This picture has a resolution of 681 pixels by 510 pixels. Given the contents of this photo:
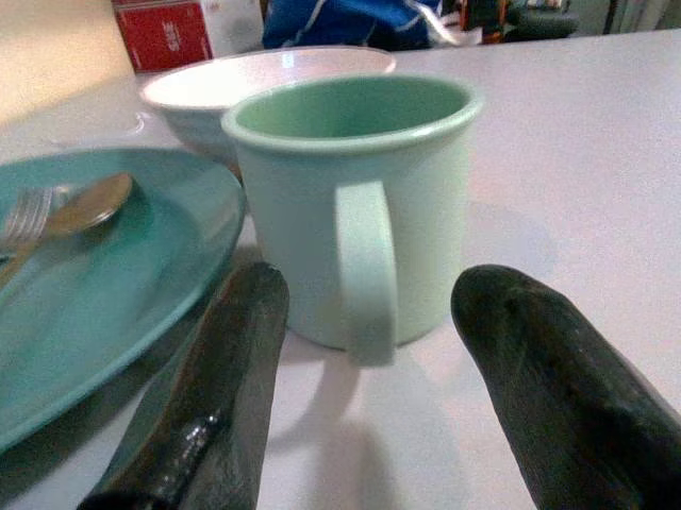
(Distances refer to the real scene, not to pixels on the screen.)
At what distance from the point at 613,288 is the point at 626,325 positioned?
2.0cm

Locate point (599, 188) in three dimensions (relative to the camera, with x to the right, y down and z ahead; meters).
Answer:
(0.135, -0.032, 0.224)

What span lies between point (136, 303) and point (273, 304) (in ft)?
0.38

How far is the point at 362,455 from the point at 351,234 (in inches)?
2.40

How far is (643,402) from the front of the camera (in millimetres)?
56

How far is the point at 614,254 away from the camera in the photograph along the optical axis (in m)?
0.18

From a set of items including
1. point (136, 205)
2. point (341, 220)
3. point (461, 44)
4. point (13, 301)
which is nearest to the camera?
point (341, 220)

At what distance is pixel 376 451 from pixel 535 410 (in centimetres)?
5.8

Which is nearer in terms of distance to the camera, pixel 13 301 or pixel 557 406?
pixel 557 406

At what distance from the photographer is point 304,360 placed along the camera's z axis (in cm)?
14.3

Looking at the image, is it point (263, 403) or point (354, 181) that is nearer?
point (263, 403)

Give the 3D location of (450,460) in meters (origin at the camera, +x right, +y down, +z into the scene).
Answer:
(0.028, 0.054, 0.110)

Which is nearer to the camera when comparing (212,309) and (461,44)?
(212,309)

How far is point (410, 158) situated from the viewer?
0.376 ft

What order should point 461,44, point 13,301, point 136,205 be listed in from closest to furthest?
1. point 13,301
2. point 136,205
3. point 461,44

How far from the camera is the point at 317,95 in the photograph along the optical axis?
0.18 metres

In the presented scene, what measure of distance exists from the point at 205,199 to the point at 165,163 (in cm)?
5.1

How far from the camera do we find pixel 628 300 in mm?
155

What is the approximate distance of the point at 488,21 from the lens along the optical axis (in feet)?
2.13

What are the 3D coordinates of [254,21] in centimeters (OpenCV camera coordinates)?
(-16.5, -43.3, 81.9)

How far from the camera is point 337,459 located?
0.11 metres

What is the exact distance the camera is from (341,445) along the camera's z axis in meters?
0.12

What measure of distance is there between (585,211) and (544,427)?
0.17 m
